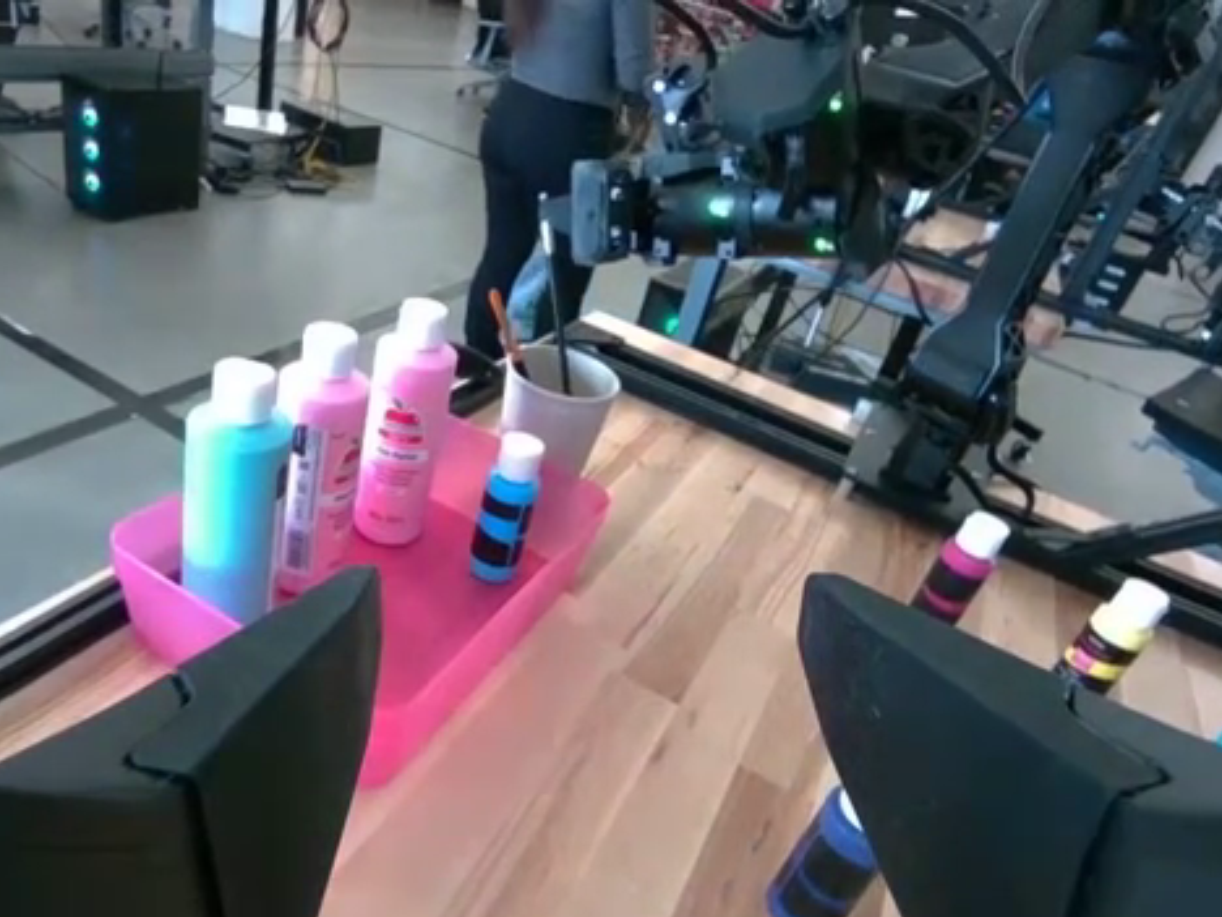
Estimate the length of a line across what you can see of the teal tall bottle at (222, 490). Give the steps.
Actual span: about 4.6 cm
Opposite edges: (183, 488), (282, 493)
Apparent span = sqrt((282 - 183)^2 + (493 - 488)^2) = 99 px
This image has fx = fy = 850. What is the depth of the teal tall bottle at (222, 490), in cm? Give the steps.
Distance from the camera = focal length * actual span / apparent span = 850 * 4.6 / 99 = 39.5 cm
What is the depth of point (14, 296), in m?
2.609
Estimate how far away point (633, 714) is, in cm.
48.8
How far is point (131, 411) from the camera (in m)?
2.206
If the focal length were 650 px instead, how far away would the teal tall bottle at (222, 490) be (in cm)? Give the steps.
Distance from the camera = focal length * actual span / apparent span = 650 * 4.6 / 99 = 30.2 cm
